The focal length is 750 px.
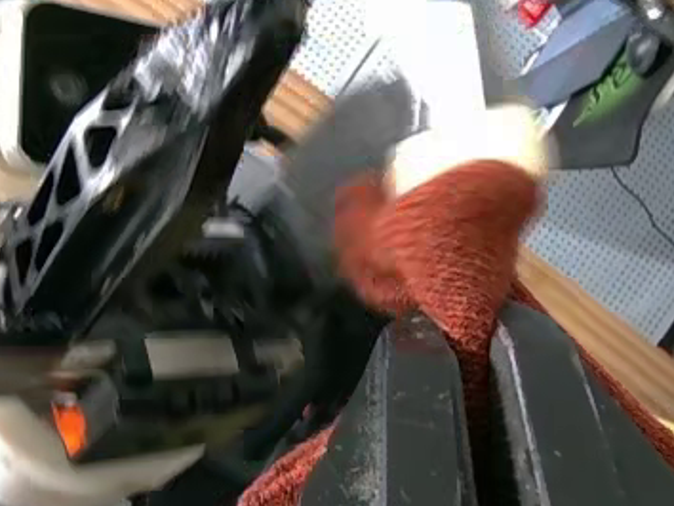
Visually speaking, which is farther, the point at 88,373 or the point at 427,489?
the point at 88,373

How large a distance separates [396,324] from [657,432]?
0.115 feet

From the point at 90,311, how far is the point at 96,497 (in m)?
0.065

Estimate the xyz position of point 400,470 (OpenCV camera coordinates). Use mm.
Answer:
(6, 19, 63)

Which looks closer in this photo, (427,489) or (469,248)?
(427,489)

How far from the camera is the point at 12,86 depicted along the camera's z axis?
0.165 metres

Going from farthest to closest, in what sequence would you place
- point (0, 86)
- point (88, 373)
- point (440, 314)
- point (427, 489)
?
point (0, 86) > point (88, 373) > point (440, 314) > point (427, 489)

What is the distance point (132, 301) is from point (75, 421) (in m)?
0.025

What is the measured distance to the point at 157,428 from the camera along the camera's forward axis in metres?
0.142

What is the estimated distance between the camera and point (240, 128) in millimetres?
110

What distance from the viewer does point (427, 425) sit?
0.068m

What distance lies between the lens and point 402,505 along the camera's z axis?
61mm

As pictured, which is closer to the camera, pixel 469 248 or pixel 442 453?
pixel 442 453

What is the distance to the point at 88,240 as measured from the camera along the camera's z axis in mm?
125

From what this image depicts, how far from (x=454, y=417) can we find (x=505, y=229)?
0.030 m

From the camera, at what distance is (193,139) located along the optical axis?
0.108 m

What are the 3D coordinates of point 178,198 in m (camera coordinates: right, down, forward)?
(-0.023, -0.008, 0.113)

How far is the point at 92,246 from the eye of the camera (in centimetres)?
12.6

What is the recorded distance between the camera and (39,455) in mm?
155

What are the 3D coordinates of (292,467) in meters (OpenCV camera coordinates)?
(-0.005, 0.025, 0.089)

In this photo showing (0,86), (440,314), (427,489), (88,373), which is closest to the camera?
(427,489)

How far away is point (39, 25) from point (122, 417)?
9.0cm

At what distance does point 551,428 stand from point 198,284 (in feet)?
0.339
